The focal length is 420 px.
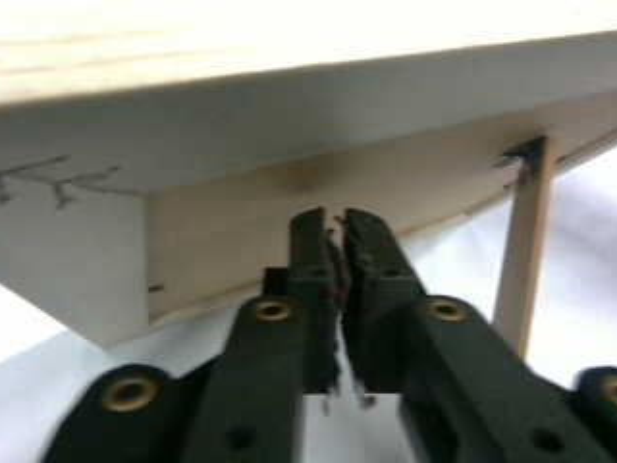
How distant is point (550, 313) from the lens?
0.27 m

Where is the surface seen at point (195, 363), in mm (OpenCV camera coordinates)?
(-57, 66, 208)

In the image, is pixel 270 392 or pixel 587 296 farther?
pixel 587 296

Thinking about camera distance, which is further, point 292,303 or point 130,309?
point 130,309

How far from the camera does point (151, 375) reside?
6.0cm

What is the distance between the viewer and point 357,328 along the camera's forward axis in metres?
0.08

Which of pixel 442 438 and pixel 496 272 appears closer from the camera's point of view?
pixel 442 438

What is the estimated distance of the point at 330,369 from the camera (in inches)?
3.20

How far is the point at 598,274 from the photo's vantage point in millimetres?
299

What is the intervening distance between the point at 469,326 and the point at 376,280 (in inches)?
0.72

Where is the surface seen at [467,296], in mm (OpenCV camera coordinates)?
(99, 41, 265)

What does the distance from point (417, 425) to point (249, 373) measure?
0.102 feet

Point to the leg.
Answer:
(527, 251)

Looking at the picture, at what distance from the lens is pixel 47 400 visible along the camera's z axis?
0.604ft

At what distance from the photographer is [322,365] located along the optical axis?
0.08 meters

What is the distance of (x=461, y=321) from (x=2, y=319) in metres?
0.22

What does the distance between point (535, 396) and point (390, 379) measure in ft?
0.11

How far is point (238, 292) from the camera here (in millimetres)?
225
